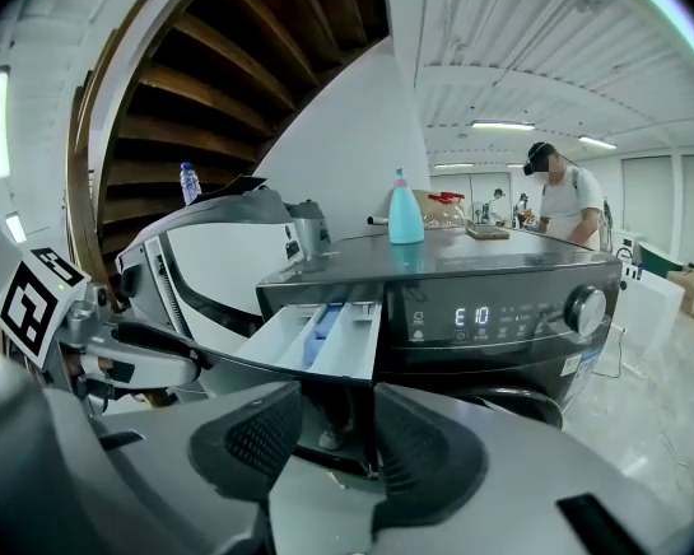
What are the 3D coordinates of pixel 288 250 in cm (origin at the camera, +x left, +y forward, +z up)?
(20.6, 66.1, 9.8)

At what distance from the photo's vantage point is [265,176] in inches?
62.25

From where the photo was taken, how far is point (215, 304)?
0.473m

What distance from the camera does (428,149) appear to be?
4.034m

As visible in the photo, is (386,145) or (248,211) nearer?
(248,211)

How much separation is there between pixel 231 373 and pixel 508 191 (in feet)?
25.635

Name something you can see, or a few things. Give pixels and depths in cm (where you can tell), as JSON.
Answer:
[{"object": "person", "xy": [566, 200]}, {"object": "drawer", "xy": [316, 336], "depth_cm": 19.3}, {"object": "lit display", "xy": [479, 317], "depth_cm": 20.0}]

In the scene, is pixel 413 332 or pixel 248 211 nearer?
pixel 413 332

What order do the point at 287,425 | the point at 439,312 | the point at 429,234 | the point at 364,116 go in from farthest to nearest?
the point at 364,116 → the point at 429,234 → the point at 439,312 → the point at 287,425

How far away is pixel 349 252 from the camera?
0.435 metres

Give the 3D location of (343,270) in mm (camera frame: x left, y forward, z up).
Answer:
(6, 287, 11)

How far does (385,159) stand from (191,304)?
5.386ft

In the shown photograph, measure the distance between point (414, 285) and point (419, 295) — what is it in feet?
0.044

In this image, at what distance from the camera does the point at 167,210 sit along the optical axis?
1119 mm

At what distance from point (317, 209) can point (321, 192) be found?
0.343 meters

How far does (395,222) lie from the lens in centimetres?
43.8

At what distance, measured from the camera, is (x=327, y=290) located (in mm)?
261

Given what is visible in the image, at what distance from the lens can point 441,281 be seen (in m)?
0.205
